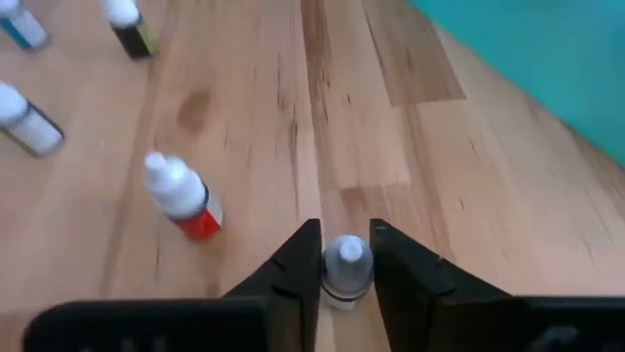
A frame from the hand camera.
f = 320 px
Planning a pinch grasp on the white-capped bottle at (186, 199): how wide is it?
1.8 centimeters
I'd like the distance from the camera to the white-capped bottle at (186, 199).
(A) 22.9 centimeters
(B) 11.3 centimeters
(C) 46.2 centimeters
B
